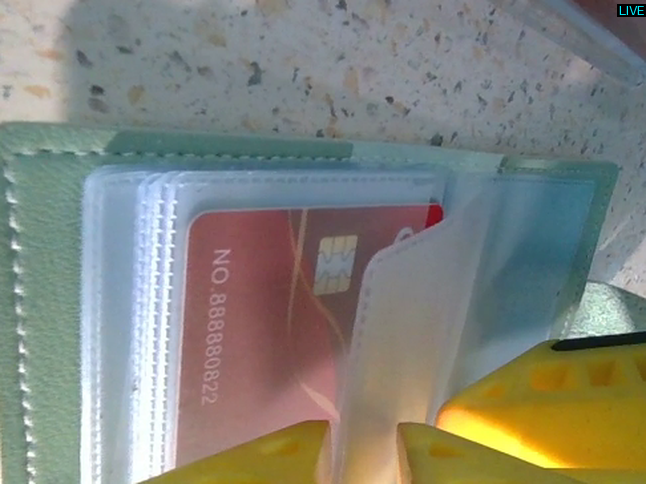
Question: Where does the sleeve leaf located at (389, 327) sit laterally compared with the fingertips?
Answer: 0.2 inches to the right

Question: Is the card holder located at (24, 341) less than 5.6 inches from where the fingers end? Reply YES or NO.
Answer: YES

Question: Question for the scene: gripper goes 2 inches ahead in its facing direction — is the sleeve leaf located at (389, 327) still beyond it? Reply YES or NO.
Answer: NO

